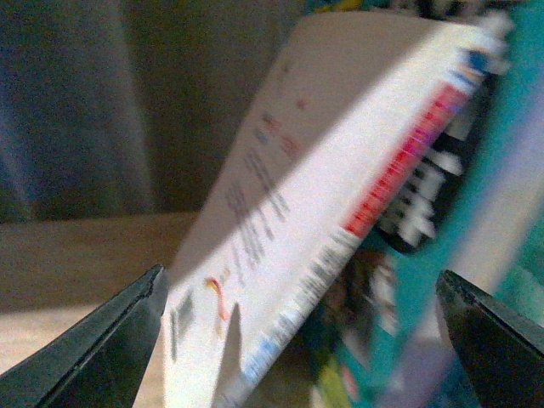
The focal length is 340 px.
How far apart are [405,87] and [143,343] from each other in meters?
0.099

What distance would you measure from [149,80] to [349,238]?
35.1 cm

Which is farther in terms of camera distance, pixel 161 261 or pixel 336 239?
pixel 161 261

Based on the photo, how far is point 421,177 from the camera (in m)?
0.111

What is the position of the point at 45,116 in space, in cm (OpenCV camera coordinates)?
(-25.0, -10.3, 37.2)

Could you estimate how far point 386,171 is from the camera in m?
0.089

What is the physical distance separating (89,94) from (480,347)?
410 millimetres

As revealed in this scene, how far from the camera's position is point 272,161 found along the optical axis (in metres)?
0.171

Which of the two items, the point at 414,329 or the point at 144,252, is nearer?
the point at 414,329

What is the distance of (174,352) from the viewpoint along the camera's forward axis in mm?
205

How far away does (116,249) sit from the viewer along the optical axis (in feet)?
1.047

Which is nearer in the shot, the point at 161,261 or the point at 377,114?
the point at 377,114

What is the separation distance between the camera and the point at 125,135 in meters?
0.396

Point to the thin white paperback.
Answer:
[340, 196]

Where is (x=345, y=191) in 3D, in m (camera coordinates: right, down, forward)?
(0.022, -0.005, 0.101)

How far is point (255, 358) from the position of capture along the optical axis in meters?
0.111

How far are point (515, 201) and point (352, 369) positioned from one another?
0.104m

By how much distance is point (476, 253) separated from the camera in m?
0.107
